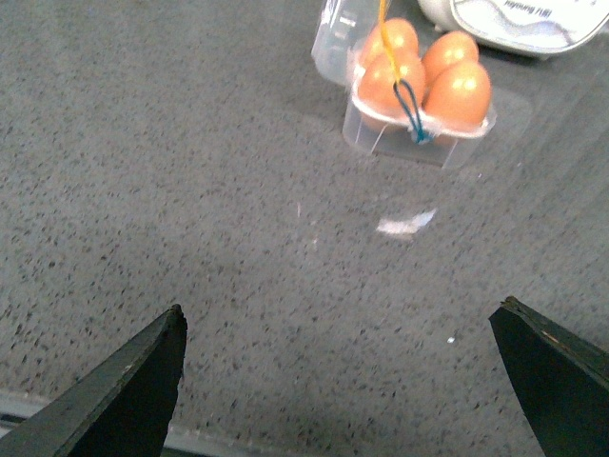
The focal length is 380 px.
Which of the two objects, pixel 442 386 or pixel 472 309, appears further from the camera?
pixel 472 309

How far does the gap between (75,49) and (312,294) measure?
0.269 meters

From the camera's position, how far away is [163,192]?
8.45 inches

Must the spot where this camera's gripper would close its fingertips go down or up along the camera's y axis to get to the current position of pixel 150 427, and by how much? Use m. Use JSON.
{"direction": "down", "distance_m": 0.021}

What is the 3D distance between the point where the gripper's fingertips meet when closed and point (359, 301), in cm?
9.4

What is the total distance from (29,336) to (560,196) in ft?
1.102

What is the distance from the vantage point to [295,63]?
331 millimetres

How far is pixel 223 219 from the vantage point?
210 millimetres

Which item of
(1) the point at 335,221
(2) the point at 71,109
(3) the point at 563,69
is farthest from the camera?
(3) the point at 563,69

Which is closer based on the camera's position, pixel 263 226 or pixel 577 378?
pixel 577 378

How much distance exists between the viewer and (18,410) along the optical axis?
0.141 metres

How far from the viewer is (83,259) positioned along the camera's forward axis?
0.182m

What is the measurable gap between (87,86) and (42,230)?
0.424 ft

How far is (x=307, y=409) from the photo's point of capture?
0.513ft

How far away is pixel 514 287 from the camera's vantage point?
21.7 centimetres

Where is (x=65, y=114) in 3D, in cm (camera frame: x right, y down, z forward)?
(-15.4, -7.7, 24.2)

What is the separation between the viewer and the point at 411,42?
0.265 m

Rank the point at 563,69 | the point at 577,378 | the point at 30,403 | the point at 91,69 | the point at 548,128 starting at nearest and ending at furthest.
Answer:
the point at 577,378
the point at 30,403
the point at 91,69
the point at 548,128
the point at 563,69

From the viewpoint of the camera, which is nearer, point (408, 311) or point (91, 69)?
point (408, 311)

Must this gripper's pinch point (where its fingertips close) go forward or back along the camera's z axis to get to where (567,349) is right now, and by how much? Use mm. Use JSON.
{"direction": "back", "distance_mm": 23}

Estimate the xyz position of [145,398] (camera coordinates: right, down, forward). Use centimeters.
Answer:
(-3.3, 3.4, 7.9)

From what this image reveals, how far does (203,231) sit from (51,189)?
8.6 cm

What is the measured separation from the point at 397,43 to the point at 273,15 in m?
0.182

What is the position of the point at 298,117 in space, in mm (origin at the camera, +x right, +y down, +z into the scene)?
(-4, -86, 281)

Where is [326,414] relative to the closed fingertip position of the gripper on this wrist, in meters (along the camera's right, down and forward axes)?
(0.000, 0.053, 0.055)

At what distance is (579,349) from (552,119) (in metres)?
0.352

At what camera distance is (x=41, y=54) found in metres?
0.277
